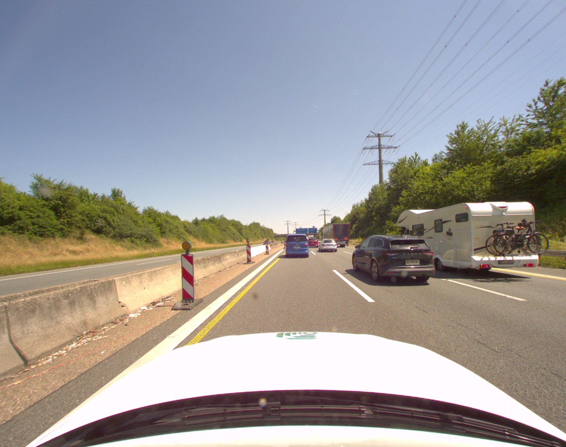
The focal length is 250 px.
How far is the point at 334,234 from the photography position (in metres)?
39.7

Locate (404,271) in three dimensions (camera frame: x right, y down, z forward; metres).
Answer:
(3.71, 1.44, 7.46)

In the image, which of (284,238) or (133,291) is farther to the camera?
(284,238)

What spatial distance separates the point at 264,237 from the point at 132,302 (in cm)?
1931

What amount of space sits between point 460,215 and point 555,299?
14.8 ft

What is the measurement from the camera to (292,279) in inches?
360

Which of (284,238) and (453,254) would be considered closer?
(453,254)

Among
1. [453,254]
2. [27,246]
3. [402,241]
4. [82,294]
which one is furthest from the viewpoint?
[27,246]

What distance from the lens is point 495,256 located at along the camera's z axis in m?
8.22

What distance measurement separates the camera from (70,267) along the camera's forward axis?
23515 millimetres

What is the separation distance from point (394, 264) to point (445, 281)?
2.18 meters

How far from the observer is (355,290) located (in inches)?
282

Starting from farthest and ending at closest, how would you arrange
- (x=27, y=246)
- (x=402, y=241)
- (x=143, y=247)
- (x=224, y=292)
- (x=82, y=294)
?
(x=143, y=247), (x=27, y=246), (x=402, y=241), (x=224, y=292), (x=82, y=294)

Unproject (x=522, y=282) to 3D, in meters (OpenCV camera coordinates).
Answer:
(7.69, 1.87, 7.69)

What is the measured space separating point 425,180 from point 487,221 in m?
27.5

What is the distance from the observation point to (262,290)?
24.4 ft

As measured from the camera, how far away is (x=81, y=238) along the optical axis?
33.5 m

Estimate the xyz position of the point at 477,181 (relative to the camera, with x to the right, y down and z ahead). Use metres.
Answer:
(17.96, -3.80, 22.74)

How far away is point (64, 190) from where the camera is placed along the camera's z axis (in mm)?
33678

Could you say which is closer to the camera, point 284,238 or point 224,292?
point 224,292

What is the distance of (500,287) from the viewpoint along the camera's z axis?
6.83 meters

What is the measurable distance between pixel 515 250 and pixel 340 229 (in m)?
32.2

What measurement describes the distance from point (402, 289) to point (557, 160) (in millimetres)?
21666
